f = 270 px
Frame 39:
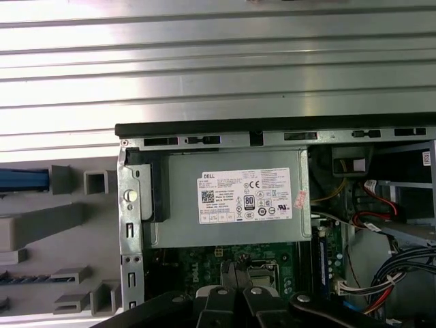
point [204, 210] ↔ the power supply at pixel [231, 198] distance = 2.4 centimetres.
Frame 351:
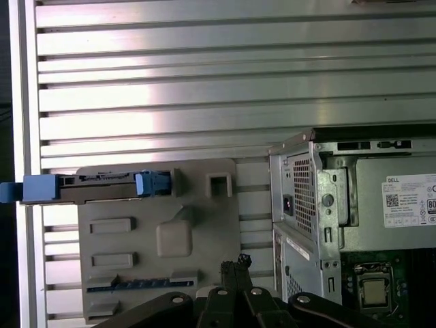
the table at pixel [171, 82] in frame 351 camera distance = 37.6 centimetres.
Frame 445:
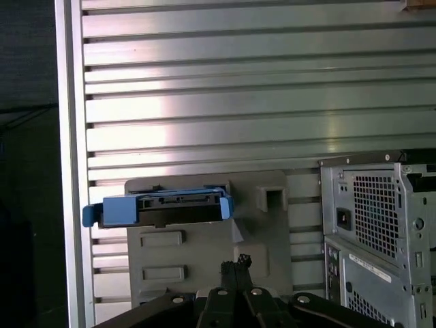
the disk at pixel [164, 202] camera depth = 21.5 centimetres.
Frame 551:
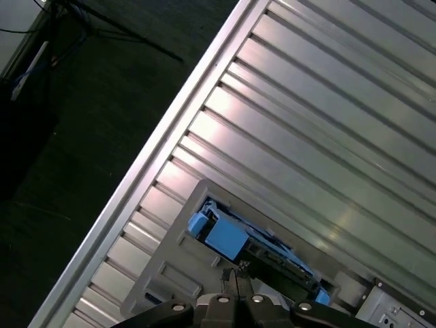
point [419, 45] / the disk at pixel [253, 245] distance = 36.5 centimetres.
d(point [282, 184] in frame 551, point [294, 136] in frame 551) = 6.5 centimetres.
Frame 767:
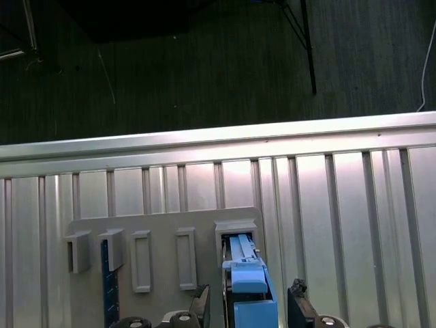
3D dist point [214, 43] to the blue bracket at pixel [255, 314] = 115.2 centimetres.
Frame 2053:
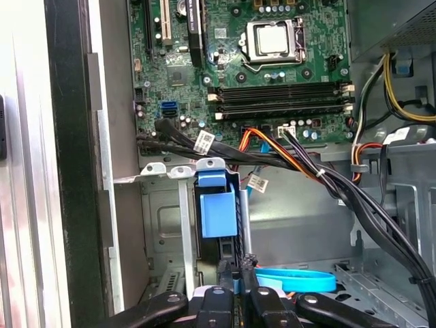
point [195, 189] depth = 16.3 centimetres.
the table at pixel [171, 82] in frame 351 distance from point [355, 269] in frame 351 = 35.4 centimetres.
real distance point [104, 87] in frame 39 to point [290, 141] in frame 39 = 28.9 centimetres.
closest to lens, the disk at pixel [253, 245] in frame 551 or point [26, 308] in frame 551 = The disk at pixel [253, 245] in frame 551.
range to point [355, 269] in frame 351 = 35.3 centimetres.
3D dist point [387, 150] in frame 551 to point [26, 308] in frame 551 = 140.2 centimetres.
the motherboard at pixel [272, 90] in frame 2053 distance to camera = 29.5 centimetres.
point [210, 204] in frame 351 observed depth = 36.7 centimetres.
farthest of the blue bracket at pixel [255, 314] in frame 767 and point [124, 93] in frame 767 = Point [124, 93] in frame 767.
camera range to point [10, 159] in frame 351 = 113.5 centimetres.
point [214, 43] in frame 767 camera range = 112.0 centimetres.
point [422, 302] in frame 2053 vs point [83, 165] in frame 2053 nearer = Point [83, 165] in frame 2053.
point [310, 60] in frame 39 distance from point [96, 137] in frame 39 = 32.4 centimetres.
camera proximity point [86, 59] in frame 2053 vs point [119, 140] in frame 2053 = Point [86, 59] in frame 2053.
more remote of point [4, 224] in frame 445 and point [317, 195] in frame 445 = Point [4, 224] in frame 445.
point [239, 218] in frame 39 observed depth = 22.2 centimetres.
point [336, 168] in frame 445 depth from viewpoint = 34.3 centimetres.
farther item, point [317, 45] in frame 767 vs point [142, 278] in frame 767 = Point [317, 45] in frame 767.
